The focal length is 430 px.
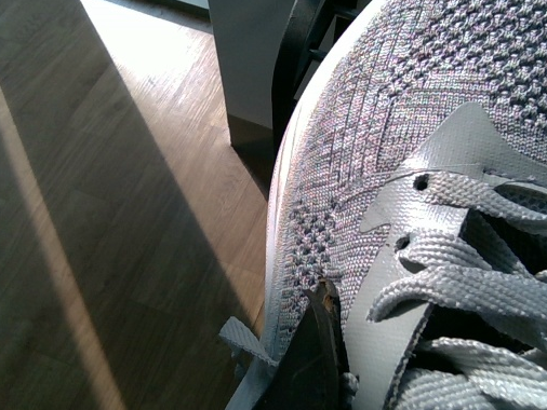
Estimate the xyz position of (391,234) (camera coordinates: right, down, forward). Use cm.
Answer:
(2.4, 0.6, 8.6)

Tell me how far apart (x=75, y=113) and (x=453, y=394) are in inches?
36.46

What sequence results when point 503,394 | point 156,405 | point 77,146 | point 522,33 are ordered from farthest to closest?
point 77,146
point 156,405
point 522,33
point 503,394

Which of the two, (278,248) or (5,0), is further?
(5,0)

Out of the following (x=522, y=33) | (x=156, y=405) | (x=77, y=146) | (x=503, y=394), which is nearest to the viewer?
(x=503, y=394)

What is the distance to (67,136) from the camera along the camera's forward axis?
2.770ft

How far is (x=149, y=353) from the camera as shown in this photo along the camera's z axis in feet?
2.232

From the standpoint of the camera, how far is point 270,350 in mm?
107

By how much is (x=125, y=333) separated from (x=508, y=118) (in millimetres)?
700

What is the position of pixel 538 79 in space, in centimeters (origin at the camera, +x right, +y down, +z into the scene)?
(6.4, -3.0, 9.9)

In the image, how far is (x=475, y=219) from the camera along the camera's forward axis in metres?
0.082

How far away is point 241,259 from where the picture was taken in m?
0.734

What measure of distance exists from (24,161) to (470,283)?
2.979ft

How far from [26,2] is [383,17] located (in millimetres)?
1111

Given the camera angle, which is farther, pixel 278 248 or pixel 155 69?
pixel 155 69

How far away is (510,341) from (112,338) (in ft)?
2.327

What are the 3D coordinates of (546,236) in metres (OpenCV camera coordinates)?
(0.056, 0.007, 0.084)

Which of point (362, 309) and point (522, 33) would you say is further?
point (522, 33)

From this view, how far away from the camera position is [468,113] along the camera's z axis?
9.8 centimetres

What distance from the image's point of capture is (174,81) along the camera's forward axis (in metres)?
0.890

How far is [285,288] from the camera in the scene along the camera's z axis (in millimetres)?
108

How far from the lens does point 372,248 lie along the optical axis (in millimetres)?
90

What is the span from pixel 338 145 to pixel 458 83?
33 mm
